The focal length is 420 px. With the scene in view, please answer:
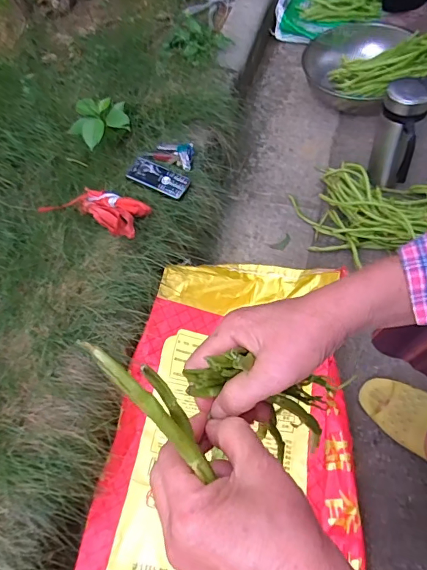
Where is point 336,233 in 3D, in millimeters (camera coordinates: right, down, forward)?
(256, -107, 877)

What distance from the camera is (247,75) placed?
1.13m

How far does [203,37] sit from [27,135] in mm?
536

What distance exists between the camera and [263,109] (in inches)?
44.95

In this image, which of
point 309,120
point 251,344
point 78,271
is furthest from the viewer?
point 309,120

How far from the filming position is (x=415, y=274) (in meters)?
0.29

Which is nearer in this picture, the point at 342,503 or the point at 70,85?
the point at 342,503

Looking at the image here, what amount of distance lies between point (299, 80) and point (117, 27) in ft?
2.05

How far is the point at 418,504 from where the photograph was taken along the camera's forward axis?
658mm

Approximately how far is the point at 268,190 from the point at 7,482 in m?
0.76

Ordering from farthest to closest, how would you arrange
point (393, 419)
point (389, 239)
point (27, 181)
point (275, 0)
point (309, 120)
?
point (275, 0) → point (309, 120) → point (27, 181) → point (389, 239) → point (393, 419)

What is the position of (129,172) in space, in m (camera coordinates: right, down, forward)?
(-0.173, -0.233, 0.863)

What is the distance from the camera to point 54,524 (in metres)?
0.58

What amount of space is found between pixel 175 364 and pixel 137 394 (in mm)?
531

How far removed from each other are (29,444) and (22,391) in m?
0.11

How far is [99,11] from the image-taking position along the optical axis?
141.1 centimetres

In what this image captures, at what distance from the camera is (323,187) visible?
963mm

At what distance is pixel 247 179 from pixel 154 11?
0.77m

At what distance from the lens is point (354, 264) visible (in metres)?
0.86

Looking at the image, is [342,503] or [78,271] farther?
[78,271]

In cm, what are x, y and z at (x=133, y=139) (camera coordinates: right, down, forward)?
(-17.9, -32.4, 93.0)

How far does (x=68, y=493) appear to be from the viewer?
1.963 ft

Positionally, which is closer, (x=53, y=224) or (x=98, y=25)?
(x=53, y=224)
